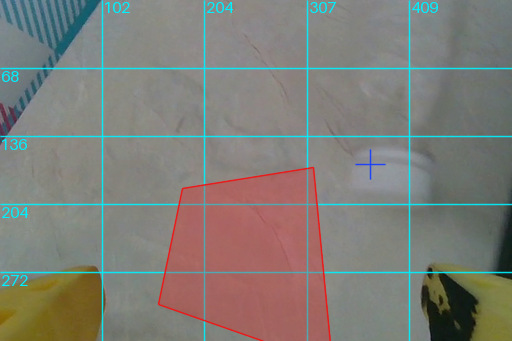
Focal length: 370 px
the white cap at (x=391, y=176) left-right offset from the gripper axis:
51 mm to the right.
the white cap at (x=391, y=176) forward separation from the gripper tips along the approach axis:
55 mm.
